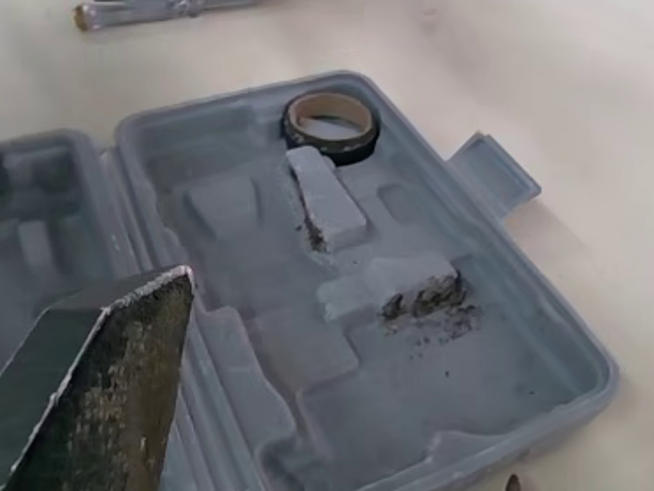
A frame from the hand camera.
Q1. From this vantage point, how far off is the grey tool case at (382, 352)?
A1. about 23.1 centimetres

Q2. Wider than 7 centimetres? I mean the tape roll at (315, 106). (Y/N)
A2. N

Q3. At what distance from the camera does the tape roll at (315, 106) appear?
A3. about 31.1 centimetres

